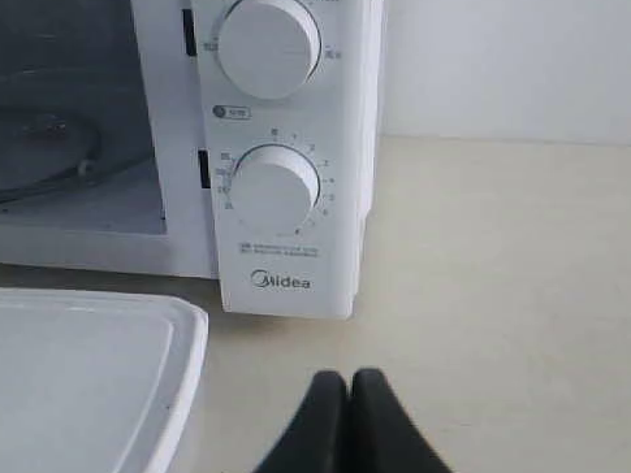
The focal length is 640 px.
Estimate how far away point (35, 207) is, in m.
0.435
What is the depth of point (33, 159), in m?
0.464
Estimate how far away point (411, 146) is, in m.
0.651
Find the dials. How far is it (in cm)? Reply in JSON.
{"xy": [272, 186], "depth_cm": 32.5}
